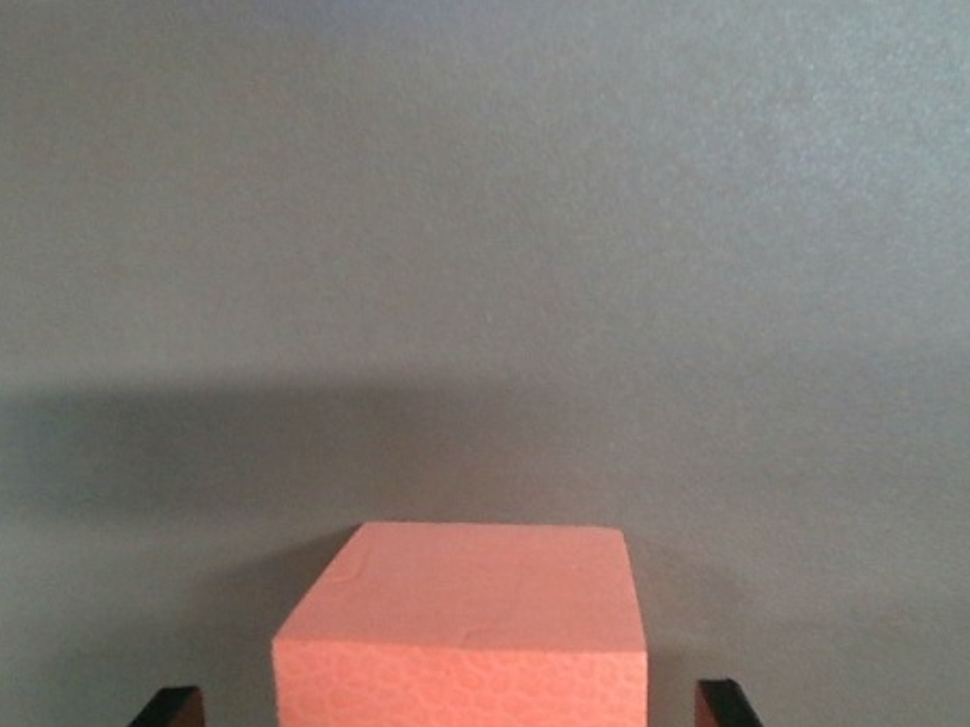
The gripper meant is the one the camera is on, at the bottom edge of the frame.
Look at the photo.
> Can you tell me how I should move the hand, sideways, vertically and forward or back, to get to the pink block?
right by 0.4 cm, up by 2.3 cm, back by 3.6 cm
